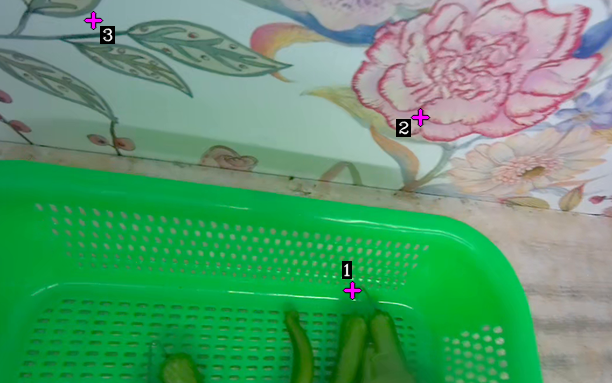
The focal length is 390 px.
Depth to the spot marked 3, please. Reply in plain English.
The spot marked 3 sits about 255 millimeters away.

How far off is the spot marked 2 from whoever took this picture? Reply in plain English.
292 millimeters or so.

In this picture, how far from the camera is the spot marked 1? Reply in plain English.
Close to 320 millimeters.

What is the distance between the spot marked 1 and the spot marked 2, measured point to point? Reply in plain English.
Close to 141 millimeters.

